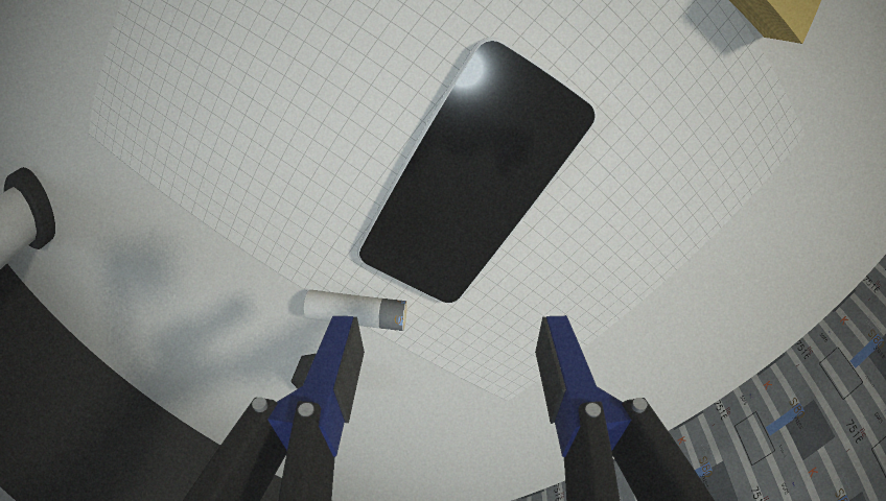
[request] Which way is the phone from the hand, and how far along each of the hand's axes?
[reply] right: 1 cm, up: 3 cm, forward: 9 cm
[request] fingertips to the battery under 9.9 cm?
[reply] no
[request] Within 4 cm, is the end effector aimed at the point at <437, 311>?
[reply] no
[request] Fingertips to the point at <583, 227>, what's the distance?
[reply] 13 cm
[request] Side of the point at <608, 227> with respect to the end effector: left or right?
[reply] right
